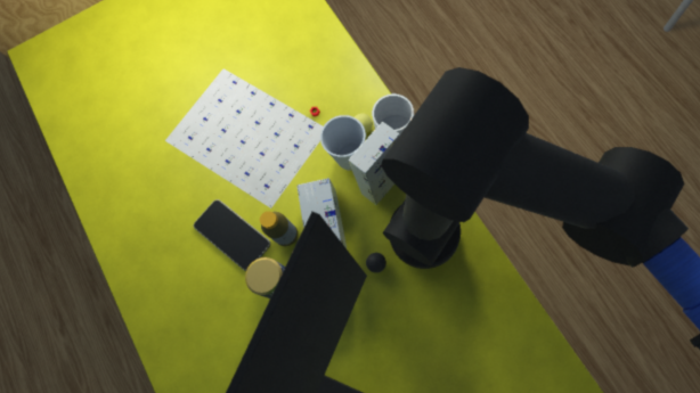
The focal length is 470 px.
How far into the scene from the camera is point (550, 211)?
0.524m

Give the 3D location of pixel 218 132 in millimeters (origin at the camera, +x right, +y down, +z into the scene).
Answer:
(-287, -139, 1083)

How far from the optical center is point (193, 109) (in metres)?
1.111

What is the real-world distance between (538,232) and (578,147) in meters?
0.369

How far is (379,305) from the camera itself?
2.981 feet

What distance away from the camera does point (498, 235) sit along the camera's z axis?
65.00 inches

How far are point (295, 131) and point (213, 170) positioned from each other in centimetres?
19.4

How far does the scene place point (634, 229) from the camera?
538 millimetres

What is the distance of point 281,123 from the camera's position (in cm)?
106.7

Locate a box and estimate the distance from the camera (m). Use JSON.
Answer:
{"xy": [371, 163], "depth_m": 0.806}

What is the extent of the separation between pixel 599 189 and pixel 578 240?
0.131 metres

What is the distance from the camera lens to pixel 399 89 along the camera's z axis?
6.218 ft

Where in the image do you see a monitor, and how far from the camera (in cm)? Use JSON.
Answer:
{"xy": [285, 391], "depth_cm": 55.2}

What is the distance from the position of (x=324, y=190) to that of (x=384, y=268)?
7.49 inches

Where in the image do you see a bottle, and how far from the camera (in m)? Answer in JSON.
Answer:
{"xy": [278, 228], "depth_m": 0.889}

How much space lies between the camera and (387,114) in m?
1.020

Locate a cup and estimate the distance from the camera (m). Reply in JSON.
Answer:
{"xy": [342, 139], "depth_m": 1.000}

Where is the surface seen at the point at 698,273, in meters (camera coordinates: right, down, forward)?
(0.418, 0.093, 0.529)
